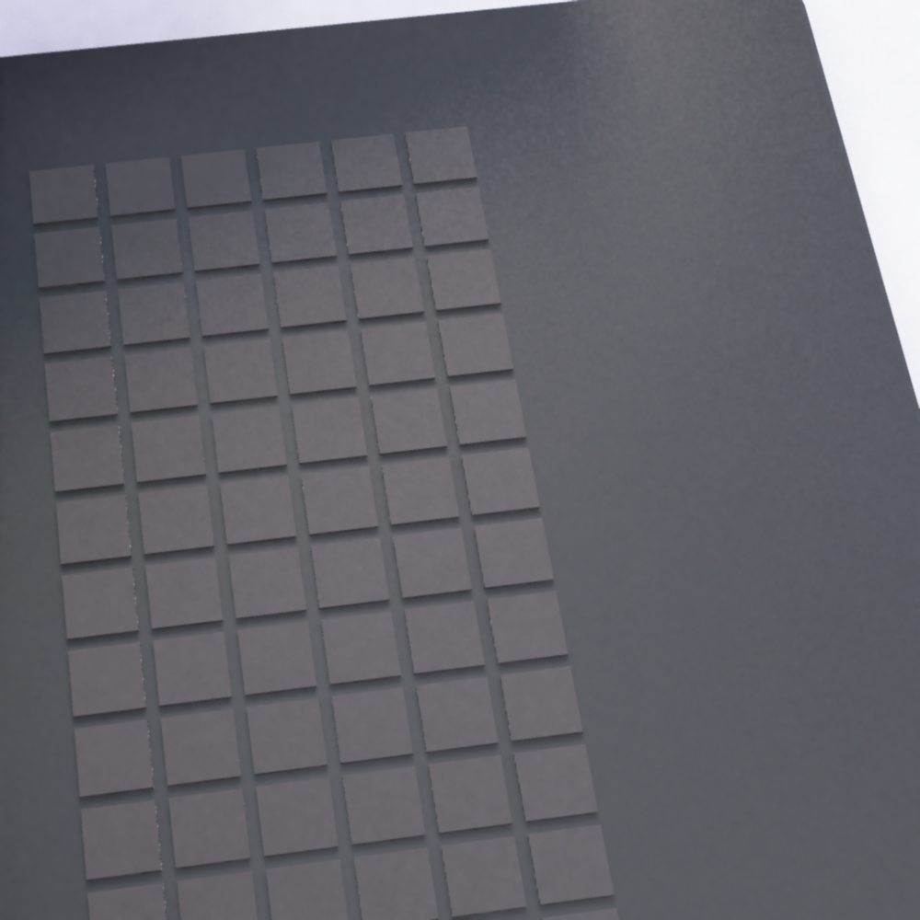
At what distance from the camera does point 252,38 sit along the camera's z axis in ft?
2.059

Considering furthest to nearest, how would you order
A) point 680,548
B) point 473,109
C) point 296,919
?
1. point 473,109
2. point 680,548
3. point 296,919

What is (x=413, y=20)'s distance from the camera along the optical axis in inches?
24.89

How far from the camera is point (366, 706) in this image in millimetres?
535

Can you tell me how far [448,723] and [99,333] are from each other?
0.430 feet

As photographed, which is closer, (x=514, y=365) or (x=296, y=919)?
(x=296, y=919)

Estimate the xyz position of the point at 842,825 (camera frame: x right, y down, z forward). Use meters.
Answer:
(0.083, 0.080, 0.526)

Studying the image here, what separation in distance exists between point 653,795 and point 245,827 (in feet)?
0.293

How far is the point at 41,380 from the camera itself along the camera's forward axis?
0.575 metres

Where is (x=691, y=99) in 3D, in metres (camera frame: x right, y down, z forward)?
(0.060, -0.093, 0.623)

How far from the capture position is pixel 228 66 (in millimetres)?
623

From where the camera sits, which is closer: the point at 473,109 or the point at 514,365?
the point at 514,365

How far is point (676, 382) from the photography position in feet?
1.905

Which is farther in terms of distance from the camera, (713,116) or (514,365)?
(713,116)

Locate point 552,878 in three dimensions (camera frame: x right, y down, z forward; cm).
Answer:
(2.0, 9.0, 51.7)

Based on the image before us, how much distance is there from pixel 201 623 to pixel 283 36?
0.557 feet

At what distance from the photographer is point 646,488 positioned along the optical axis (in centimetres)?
56.6

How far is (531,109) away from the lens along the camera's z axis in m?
0.619

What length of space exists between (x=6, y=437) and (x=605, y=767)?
0.528ft

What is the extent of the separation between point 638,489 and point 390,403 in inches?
2.46

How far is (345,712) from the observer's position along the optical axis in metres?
0.535

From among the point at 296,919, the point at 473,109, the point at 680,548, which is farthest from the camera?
the point at 473,109

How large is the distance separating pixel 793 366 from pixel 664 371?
1.24 inches
